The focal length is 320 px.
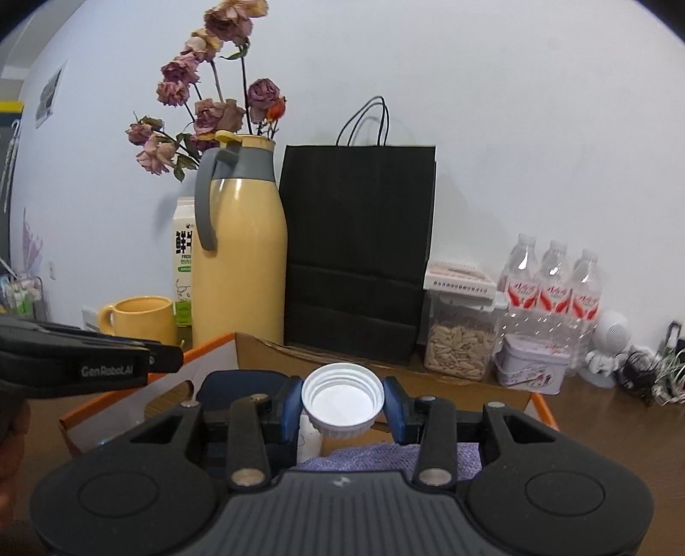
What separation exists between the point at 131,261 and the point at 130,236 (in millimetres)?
77

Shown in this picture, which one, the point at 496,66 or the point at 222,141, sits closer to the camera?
the point at 222,141

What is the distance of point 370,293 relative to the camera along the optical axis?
0.47 m

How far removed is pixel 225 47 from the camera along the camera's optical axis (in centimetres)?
51.9

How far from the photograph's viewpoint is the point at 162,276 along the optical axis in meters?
0.76

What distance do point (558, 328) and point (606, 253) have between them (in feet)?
0.60

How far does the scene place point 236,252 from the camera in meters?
0.37

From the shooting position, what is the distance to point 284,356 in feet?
1.08

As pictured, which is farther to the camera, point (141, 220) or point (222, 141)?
point (141, 220)

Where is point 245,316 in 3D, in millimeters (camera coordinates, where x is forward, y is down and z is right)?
(397, 10, -126)

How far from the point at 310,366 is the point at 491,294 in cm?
24.3

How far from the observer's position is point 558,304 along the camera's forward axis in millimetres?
434

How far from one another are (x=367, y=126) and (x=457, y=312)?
0.37 m

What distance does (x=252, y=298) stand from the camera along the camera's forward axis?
0.40m

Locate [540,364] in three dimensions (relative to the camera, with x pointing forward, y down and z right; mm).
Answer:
(388, 80, 281)

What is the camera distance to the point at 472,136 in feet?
1.52

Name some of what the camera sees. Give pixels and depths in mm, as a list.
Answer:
- white cap [341, 398]: 137 mm
- orange box [121, 417]: 192 mm

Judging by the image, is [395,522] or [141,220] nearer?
[395,522]
